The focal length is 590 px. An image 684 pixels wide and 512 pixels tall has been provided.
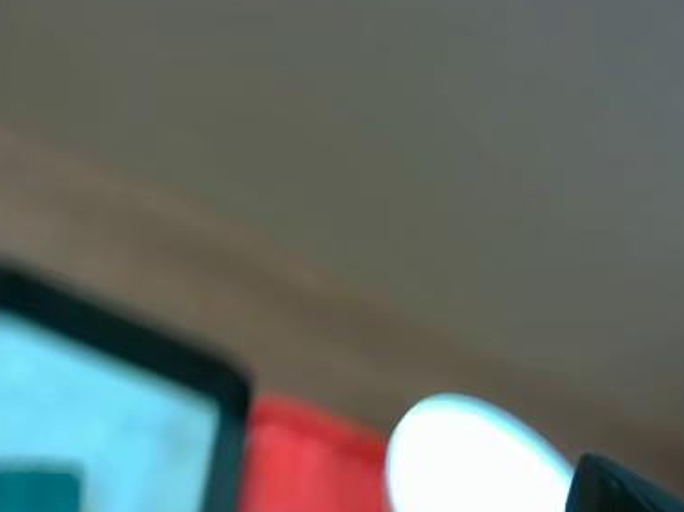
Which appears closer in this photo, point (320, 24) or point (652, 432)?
point (320, 24)

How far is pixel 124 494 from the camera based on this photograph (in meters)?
0.295

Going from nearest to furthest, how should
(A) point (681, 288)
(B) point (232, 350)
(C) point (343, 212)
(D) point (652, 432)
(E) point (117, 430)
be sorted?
(E) point (117, 430) → (B) point (232, 350) → (C) point (343, 212) → (A) point (681, 288) → (D) point (652, 432)

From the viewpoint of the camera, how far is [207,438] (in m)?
0.358

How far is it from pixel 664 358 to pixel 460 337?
0.246 metres

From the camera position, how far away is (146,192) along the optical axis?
600 millimetres

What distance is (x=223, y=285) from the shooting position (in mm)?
527

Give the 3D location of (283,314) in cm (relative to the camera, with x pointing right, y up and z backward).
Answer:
(-5.5, -5.4, -54.1)

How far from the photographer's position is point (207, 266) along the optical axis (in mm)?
539

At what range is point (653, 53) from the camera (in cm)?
57.4

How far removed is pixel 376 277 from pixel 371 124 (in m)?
0.172

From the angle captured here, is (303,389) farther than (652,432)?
No

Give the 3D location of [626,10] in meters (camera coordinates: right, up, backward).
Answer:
(0.247, 0.216, -0.555)

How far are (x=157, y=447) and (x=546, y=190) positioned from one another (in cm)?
46.9

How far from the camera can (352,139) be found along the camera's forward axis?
600 millimetres

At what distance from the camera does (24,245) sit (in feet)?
1.397

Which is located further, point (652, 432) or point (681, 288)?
point (652, 432)

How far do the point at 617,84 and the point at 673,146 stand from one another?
0.296ft

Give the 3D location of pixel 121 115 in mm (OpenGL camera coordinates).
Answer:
(-222, 141, -577)

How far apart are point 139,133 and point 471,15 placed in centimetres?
33.4

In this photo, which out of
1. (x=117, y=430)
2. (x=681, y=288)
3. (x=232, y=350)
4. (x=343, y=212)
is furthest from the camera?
(x=681, y=288)

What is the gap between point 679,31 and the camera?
0.566 m

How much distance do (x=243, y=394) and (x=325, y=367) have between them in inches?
5.83
